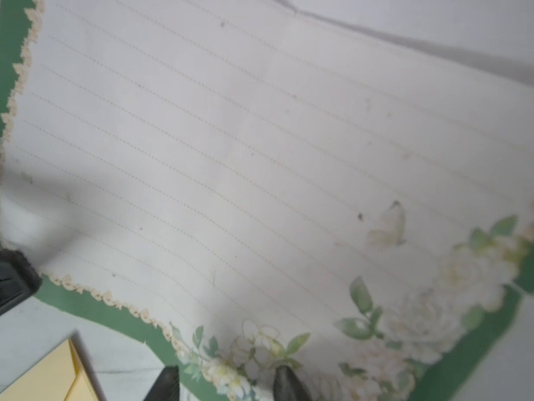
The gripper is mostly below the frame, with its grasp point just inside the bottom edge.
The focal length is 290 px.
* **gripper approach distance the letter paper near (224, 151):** 0.034 metres
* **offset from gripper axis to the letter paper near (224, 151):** 0.001 metres left / 0.064 metres up
